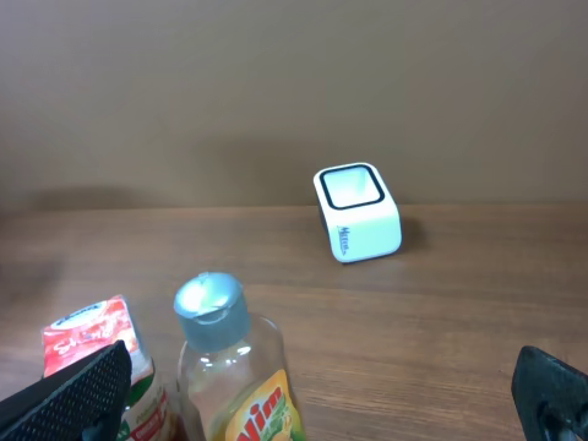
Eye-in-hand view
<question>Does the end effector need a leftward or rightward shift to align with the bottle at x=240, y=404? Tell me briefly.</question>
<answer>Easy: left.</answer>
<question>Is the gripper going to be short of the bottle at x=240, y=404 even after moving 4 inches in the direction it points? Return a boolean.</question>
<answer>false</answer>
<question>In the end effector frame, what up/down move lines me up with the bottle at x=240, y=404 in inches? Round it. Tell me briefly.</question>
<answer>About 3 inches down.</answer>
